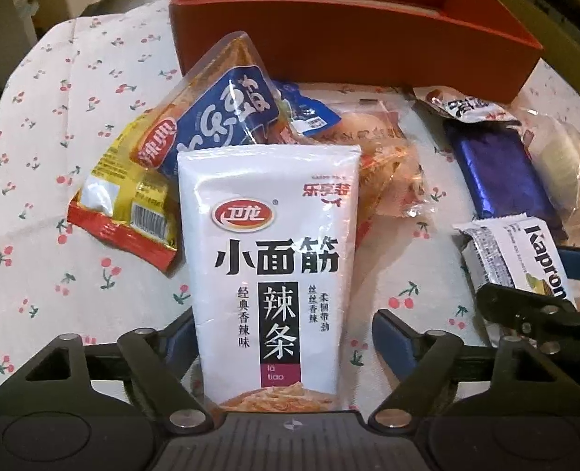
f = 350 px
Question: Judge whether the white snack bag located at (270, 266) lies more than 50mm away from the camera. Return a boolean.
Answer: true

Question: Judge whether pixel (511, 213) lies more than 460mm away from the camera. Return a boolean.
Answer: false

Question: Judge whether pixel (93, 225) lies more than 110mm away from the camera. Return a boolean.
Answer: true

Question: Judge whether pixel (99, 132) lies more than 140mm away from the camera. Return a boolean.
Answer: true

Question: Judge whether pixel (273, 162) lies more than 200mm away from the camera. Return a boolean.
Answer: false

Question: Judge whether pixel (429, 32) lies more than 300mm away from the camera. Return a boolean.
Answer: false

